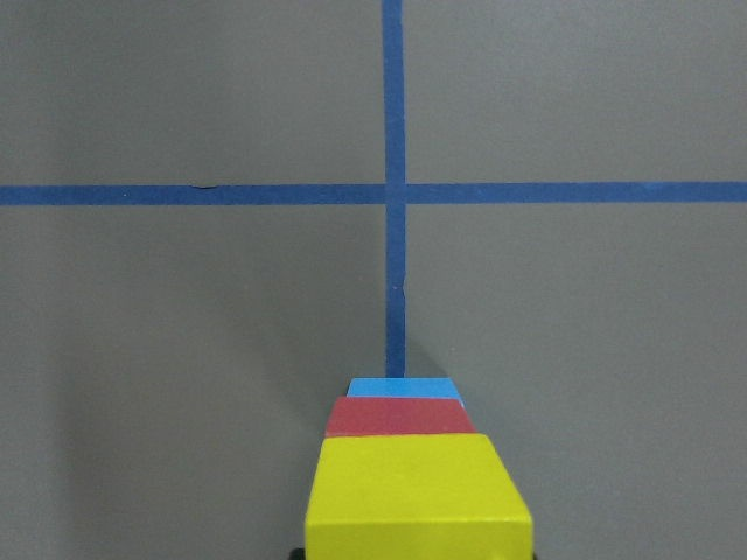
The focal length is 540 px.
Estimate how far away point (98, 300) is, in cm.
27.9
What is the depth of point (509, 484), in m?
0.14
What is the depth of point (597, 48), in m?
0.27
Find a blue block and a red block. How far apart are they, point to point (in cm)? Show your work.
Blue block: pixel (411, 387), depth: about 25.6 cm
Red block: pixel (356, 414), depth: about 20.0 cm
Offset across the image: about 2.4 cm
Depth offset = 25.6 - 20.0 = 5.6 cm
Total distance = sqrt(offset across the image^2 + depth offset^2) = sqrt(2.4^2 + 5.6^2) = 6.1 cm
